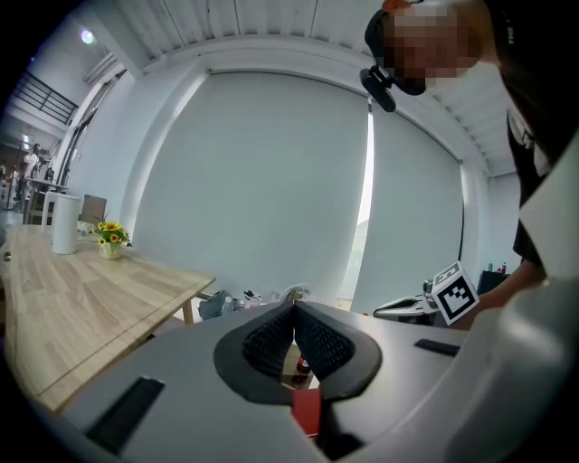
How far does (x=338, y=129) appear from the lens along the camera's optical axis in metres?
0.912

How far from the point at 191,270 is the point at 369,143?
1.522 meters

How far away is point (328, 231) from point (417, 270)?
3.184 feet

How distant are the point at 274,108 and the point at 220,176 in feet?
2.327

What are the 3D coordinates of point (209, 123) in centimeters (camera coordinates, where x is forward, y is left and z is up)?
(81.9, 65.5, 87.7)

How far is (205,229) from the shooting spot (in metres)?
0.836

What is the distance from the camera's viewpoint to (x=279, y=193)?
881mm

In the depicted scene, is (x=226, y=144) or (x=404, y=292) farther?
(x=404, y=292)

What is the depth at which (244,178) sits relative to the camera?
0.857 m

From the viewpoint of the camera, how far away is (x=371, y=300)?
36.51 inches

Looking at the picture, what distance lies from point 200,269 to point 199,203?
0.458 metres

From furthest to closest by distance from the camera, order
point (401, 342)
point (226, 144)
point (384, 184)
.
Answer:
point (384, 184) > point (226, 144) > point (401, 342)

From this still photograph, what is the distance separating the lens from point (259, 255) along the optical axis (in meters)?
0.875

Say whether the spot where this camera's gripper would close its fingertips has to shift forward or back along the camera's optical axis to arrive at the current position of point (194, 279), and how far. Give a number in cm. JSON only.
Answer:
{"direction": "forward", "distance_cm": 39.1}

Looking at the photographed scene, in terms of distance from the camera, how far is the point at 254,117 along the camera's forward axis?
85.3 centimetres

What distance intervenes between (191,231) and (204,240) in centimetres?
12.7

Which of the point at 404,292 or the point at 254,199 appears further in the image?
the point at 404,292

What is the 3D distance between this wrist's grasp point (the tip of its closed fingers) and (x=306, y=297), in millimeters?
877

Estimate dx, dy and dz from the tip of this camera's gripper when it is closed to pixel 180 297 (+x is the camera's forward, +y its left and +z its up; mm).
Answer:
(240, 370, -155)

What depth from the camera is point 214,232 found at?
0.843m

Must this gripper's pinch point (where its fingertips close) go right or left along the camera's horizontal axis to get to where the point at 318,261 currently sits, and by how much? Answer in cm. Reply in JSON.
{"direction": "right", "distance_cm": 17.8}

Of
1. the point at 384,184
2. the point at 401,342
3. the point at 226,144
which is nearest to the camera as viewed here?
the point at 401,342

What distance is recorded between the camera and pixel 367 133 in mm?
933

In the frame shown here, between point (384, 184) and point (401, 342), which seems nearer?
point (401, 342)

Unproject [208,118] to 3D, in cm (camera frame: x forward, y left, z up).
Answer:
(81.5, 67.7, 94.1)

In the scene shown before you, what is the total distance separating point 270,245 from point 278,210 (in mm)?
236

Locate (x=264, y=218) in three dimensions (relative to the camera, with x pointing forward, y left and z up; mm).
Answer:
(875, 176, 96)
